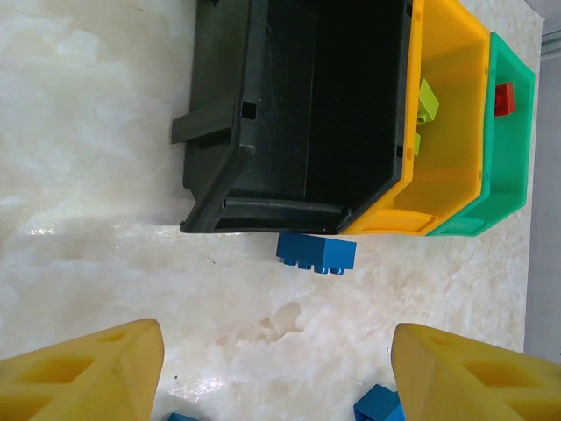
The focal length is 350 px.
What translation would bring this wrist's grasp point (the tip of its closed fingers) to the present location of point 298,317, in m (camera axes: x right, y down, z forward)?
(0.018, 0.049, 0.182)

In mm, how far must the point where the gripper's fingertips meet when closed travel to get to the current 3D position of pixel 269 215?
115

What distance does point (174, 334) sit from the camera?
212 millimetres

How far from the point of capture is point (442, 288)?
0.425 meters

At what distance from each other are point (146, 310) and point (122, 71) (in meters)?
0.134

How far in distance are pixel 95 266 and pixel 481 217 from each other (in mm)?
391

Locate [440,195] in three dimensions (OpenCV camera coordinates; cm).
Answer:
(14.9, -1.6, 30.8)

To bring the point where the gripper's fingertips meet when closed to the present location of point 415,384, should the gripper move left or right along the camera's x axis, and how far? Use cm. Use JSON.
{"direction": "right", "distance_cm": 3.2}

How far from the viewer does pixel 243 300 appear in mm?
242

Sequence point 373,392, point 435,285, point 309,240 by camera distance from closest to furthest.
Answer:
point 309,240
point 373,392
point 435,285

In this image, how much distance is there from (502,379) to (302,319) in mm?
216

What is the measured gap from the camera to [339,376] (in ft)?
1.020

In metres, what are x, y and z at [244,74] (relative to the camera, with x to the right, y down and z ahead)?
(-0.013, -0.058, 0.142)

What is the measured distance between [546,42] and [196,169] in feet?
2.607

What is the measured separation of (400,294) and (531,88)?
26.0 centimetres

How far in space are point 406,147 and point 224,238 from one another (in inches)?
5.13

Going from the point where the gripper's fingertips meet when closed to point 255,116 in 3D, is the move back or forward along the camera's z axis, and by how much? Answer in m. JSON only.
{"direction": "forward", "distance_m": 0.052}

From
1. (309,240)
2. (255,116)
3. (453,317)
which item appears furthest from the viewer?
(453,317)

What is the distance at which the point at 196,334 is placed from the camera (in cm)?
22.1

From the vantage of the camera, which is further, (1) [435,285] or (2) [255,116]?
(1) [435,285]

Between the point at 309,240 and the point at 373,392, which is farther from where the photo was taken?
the point at 373,392

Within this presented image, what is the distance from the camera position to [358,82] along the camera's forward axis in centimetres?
23.5

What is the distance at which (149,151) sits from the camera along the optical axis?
197 mm

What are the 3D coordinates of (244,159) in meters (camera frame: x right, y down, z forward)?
(-0.013, -0.023, 0.148)

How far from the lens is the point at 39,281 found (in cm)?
16.7

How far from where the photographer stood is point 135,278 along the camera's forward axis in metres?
0.196

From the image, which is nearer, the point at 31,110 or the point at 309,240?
the point at 31,110
